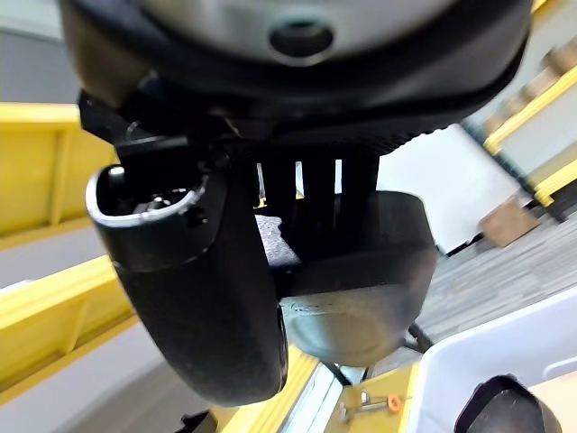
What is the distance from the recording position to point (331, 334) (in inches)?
3.64

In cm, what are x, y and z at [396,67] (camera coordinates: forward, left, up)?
(4.6, -1.8, 2.7)

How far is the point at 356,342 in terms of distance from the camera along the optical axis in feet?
0.32

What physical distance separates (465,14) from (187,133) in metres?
0.05

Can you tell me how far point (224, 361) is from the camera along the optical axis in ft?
0.24

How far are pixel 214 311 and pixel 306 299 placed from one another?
3.0cm

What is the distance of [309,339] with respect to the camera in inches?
3.66

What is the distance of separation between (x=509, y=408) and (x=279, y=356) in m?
0.42

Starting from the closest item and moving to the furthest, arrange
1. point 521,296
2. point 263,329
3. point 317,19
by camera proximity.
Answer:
point 317,19 < point 263,329 < point 521,296

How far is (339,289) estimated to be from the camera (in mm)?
80

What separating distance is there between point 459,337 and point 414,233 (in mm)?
446

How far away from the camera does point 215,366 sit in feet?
0.24

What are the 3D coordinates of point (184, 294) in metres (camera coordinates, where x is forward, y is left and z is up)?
(0.061, 0.023, -0.016)

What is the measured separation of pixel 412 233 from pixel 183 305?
0.07 meters

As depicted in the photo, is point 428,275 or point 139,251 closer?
point 139,251

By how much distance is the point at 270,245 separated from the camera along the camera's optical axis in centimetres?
8.5

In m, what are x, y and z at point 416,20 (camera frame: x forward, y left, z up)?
(0.042, -0.020, 0.032)

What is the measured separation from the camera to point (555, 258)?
1120 millimetres

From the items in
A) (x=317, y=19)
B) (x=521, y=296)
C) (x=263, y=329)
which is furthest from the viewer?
(x=521, y=296)

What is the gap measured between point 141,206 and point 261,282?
0.03 meters

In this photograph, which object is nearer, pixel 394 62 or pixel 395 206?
pixel 394 62

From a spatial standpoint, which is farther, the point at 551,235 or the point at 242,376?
the point at 551,235

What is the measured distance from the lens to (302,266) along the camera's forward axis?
79 mm
